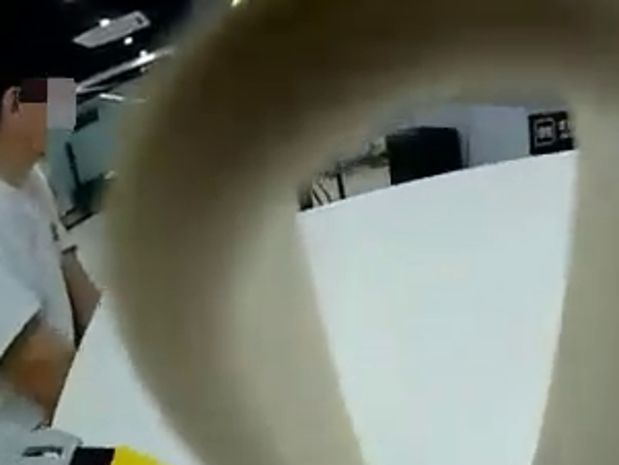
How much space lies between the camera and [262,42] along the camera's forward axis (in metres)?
0.03

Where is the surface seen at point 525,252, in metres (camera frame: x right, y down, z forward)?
(0.169, 0.012, 0.313)

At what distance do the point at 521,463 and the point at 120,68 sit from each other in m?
5.82

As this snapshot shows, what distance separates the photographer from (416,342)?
0.24 metres

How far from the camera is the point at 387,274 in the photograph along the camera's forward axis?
330 millimetres

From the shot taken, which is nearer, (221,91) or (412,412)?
(221,91)

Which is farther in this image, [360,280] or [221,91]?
[360,280]

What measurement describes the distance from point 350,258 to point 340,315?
96 millimetres

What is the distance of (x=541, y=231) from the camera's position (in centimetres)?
34.3

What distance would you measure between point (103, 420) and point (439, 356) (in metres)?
0.22

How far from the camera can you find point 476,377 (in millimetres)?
196

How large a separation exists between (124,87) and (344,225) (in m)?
5.39

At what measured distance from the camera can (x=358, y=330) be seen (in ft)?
0.88

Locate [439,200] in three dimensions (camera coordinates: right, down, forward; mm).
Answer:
(146, -38, 480)

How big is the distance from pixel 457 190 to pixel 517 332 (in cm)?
30.9

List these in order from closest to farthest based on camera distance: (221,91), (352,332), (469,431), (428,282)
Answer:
(221,91)
(469,431)
(352,332)
(428,282)

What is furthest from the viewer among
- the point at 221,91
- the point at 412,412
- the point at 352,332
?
the point at 352,332

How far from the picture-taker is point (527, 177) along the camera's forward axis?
51.2 cm

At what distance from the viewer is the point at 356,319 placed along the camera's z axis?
0.920 ft

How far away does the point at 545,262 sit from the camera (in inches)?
11.44

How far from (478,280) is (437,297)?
0.115ft

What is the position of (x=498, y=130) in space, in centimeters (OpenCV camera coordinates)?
(89.2, -53.5, 196.6)
